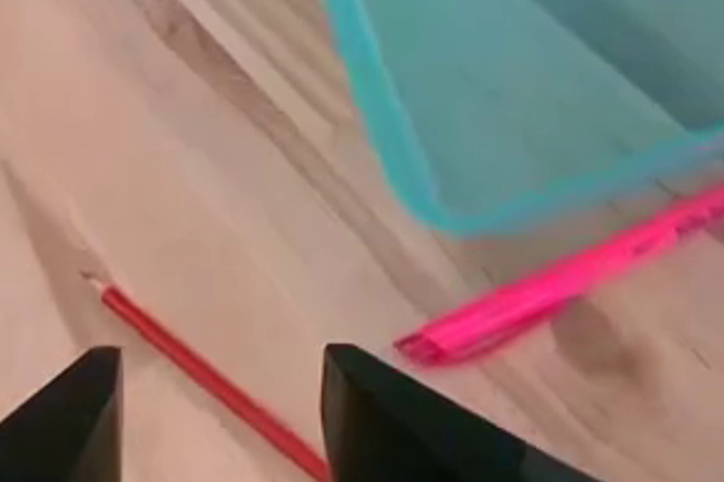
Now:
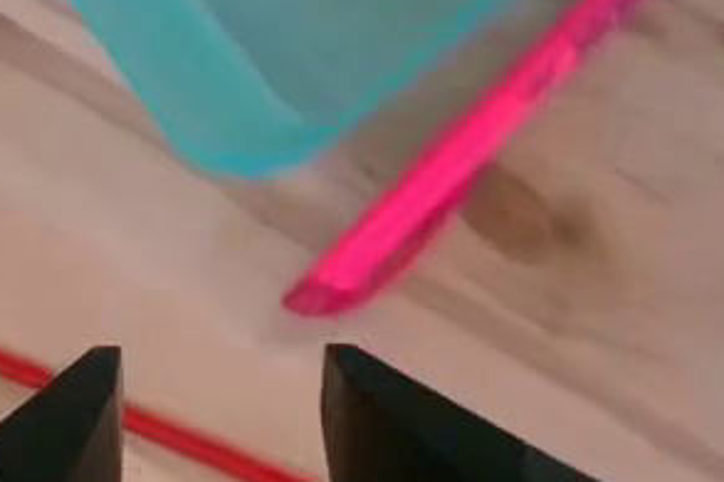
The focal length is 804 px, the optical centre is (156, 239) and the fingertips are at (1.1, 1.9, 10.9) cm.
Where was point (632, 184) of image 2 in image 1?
[686, 346]
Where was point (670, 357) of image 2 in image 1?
[676, 480]
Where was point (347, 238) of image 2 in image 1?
[456, 315]
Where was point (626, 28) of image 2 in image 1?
[713, 233]
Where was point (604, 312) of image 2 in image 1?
[634, 432]
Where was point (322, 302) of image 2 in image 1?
[423, 354]
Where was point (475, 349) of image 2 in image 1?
[527, 430]
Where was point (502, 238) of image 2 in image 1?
[576, 354]
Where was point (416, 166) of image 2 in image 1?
[527, 280]
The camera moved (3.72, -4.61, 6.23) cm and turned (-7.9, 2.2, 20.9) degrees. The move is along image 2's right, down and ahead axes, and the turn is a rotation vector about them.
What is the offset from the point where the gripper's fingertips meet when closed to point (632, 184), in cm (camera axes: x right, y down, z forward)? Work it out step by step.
Same point in image 1: (686, 346)
Lens distortion: small
Corrected for the turn = (686, 346) rotated by (7.9, -2.2, -20.9) degrees = (630, 49)
Disparity in y = 49 - 184 = -135 px
Pixels from centre = 49 - 239 = -190 px
Depth = (focal length * move down - pixels from centre * move ahead) / disparity = (804 * (-4.61) - (-190) * 6.23) / (-135) = (-3706.44 - (-1183.7)) / (-135) = -2522.74 / (-135) = 18.7 cm
Right of the camera = (x - centre x) * depth / focal length = (632 - 156) * 18.7 / 804 = 11.1 cm
Down from the camera = (y - centre y) * depth / focal length = (184 - 239) * 18.7 / 804 = -1.3 cm
Offset = (right, down, depth) - fingertips = (11.1, -1.3, 18.7) - (1.1, 1.9, 10.9) = (10.0, -3.2, 7.8) cm
Between the fingers? no
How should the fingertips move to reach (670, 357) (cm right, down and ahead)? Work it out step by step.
Same point in image 1: (676, 480)
Lens distortion: small
Corrected for the turn = (676, 480) rotated by (7.9, -2.2, -20.9) degrees = (656, 176)
Disparity in y = 176 - 357 = -181 px
Pixels from centre = 176 - 239 = -63 px
Depth = (focal length * move down - pixels from centre * move ahead) / disparity = (804 * (-4.61) - (-63) * 6.23) / (-181) = (-3706.44 - (-392.49)) / (-181) = -3313.95 / (-181) = 18.3 cm
Right of the camera = (x - centre x) * depth / focal length = (670 - 156) * 18.3 / 804 = 11.7 cm
Down from the camera = (y - centre y) * depth / focal length = (357 - 239) * 18.3 / 804 = 2.7 cm
Offset = (right, down, depth) - fingertips = (11.7, 2.7, 18.3) - (1.1, 1.9, 10.9) = (10.6, 0.8, 7.4) cm
Between the fingers? no
